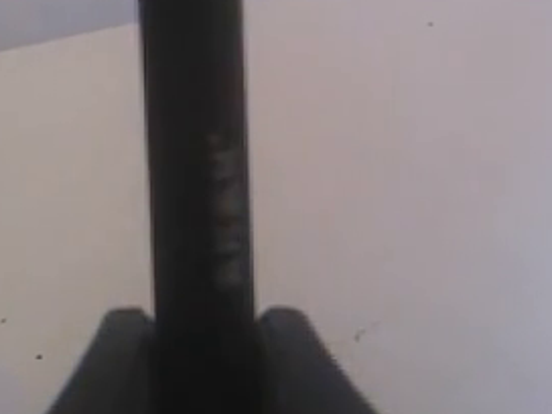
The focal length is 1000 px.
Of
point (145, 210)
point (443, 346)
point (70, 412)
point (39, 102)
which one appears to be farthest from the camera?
point (39, 102)

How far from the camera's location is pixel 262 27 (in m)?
0.526

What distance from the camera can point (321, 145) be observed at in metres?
0.441

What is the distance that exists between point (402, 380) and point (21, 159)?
194 mm

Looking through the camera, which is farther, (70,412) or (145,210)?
(145,210)

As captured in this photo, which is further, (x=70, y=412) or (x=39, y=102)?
(x=39, y=102)

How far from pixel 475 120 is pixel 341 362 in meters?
0.162

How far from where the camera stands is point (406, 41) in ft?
1.693

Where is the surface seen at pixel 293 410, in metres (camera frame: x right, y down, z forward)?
(0.001, 0.019, 0.096)

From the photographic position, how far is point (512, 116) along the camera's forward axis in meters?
0.461

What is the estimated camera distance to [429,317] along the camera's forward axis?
359 millimetres

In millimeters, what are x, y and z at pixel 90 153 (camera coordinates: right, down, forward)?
(-81, -23, 433)

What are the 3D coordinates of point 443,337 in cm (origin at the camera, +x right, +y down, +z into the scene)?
(5.6, 4.4, 35.1)

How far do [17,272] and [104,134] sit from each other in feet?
0.311

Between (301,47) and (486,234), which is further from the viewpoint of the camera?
(301,47)

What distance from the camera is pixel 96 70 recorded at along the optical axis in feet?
1.605

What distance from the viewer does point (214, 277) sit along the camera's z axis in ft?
0.324

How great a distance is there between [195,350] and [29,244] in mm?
297

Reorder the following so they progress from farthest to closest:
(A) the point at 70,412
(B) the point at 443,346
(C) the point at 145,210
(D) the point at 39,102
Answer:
(D) the point at 39,102 → (C) the point at 145,210 → (B) the point at 443,346 → (A) the point at 70,412

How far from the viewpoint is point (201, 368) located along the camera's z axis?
0.328 feet

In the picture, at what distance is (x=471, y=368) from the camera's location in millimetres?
341

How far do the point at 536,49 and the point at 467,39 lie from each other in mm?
34
